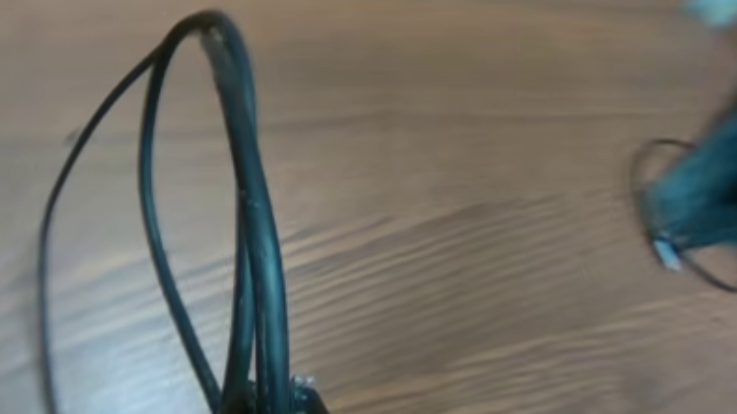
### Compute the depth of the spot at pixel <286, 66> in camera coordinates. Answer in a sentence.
The z-distance from the camera to the spot at pixel <286, 66> is 51.7 centimeters.

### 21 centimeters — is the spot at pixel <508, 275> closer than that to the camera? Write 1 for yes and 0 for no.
0

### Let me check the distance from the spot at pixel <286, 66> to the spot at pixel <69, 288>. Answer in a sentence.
distance from the spot at pixel <286, 66> to the spot at pixel <69, 288> is roughly 26.6 centimeters

